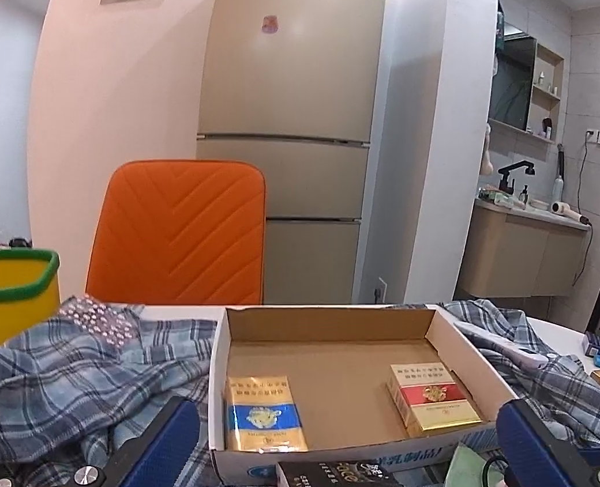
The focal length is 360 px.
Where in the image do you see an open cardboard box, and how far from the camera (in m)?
(347, 374), 0.319 m

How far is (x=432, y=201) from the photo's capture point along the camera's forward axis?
122.7 centimetres

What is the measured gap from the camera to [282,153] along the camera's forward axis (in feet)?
3.349

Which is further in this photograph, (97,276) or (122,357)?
(97,276)

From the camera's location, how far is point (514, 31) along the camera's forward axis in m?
1.428

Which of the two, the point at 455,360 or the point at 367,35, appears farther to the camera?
the point at 367,35

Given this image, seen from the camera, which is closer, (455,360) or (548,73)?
(455,360)

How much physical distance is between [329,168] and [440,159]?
1.436ft

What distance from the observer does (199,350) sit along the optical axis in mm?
344

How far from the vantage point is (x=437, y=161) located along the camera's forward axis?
3.892 feet

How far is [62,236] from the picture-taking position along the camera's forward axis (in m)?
1.418

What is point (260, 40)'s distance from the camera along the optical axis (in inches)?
35.87

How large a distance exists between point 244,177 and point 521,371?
1.676 ft

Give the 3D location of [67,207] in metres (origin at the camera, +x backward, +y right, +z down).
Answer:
(-1.390, -1.081, -0.207)

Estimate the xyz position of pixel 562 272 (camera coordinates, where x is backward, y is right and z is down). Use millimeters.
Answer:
(-1446, 1330, 100)

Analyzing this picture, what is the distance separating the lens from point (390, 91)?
4.874ft

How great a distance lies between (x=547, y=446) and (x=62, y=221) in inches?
70.81

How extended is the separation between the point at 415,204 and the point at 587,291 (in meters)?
1.252
